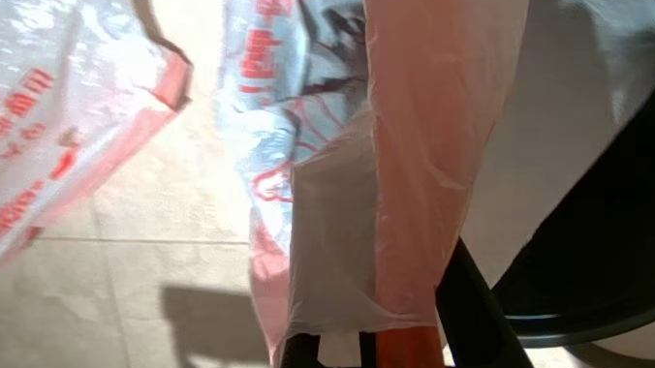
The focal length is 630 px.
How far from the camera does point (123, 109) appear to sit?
2.046 feet

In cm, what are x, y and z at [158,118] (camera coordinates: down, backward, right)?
(-6.6, -63.5, -17.2)

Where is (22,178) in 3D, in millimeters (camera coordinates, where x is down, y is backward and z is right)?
(-5, -617, -303)

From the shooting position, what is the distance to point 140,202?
68.3cm

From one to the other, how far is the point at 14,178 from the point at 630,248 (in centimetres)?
55.1

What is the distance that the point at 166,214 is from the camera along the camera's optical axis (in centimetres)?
68.1

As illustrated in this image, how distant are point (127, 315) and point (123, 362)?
0.237 ft

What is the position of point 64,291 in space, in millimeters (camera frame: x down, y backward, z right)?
(131, -759, -323)

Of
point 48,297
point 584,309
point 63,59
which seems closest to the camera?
point 584,309

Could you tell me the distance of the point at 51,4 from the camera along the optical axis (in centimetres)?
56.7

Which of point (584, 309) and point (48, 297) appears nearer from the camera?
point (584, 309)

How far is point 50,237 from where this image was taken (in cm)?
73.5

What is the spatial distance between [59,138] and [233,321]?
0.275 meters

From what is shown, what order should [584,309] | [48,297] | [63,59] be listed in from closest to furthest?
[584,309]
[63,59]
[48,297]

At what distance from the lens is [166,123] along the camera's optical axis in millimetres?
639

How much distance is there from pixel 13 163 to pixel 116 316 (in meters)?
0.239

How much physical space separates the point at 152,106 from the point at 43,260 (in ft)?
0.890

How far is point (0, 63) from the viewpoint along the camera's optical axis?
1.861 feet

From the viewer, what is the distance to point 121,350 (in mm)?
768

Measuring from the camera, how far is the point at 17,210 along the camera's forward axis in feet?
2.128

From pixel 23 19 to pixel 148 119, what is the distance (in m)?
0.142
